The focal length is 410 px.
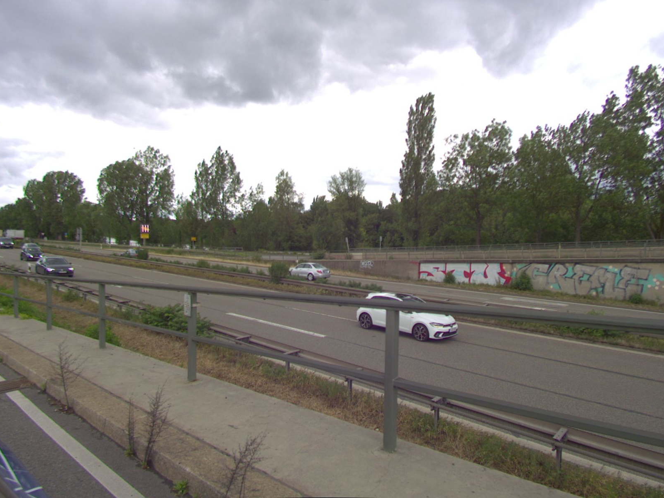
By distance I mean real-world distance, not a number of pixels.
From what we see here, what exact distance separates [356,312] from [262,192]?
63.3 metres

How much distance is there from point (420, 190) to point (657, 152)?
23.1m

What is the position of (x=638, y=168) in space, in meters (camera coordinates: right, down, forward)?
(24.59, -6.31, 33.50)

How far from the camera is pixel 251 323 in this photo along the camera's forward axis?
17.5 meters

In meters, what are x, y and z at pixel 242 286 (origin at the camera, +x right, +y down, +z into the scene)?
(-6.45, 2.65, 29.74)

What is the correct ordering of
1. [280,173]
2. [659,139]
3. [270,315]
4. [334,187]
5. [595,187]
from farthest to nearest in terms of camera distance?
[280,173] → [334,187] → [659,139] → [595,187] → [270,315]

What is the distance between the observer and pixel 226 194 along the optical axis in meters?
75.4

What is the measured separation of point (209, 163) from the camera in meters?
77.3

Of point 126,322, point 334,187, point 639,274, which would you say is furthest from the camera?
point 334,187

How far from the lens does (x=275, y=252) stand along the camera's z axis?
74602 mm

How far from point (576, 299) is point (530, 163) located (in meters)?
16.1

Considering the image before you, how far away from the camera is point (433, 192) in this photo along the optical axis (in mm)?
45554

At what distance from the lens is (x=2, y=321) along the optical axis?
9342mm

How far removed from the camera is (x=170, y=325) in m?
13.5

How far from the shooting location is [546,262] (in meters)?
30.6

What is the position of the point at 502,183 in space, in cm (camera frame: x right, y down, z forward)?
(1658, -615, 4034)

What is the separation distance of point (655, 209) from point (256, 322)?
110ft

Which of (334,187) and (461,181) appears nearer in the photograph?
(461,181)

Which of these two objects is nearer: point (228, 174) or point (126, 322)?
point (126, 322)

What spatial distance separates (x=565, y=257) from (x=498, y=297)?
1078 centimetres

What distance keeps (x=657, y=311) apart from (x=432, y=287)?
14.4 m

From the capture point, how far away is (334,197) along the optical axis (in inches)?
2316

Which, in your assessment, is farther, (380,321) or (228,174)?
(228,174)
